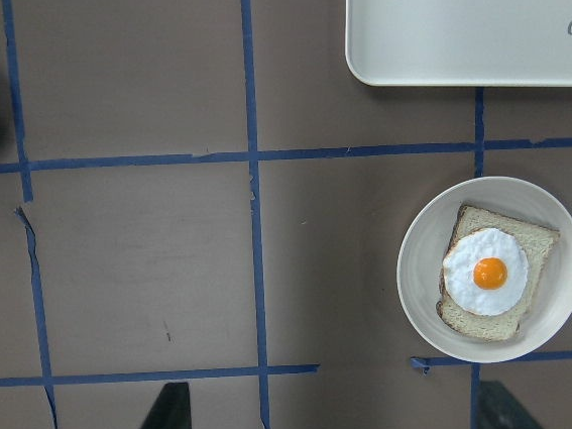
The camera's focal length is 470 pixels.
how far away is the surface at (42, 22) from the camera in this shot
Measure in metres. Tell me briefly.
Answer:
Looking through the camera, the surface at (42, 22) is about 0.484 meters away.
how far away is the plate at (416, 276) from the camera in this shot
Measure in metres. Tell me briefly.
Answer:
Looking through the camera, the plate at (416, 276) is about 0.503 meters away.
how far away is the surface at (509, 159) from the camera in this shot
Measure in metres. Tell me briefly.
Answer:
Looking through the camera, the surface at (509, 159) is about 0.498 meters away.
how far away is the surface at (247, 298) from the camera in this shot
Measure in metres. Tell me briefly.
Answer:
Looking through the camera, the surface at (247, 298) is about 0.515 meters away.
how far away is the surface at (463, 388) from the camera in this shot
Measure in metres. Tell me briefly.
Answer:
Looking through the camera, the surface at (463, 388) is about 0.526 meters away.
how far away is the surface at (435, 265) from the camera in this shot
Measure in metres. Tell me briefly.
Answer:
Looking through the camera, the surface at (435, 265) is about 0.505 meters away.
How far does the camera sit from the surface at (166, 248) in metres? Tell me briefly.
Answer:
The distance from the camera to the surface at (166, 248) is 0.509 meters.
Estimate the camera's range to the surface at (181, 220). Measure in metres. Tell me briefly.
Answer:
The camera sees the surface at (181, 220) at a depth of 0.506 meters.
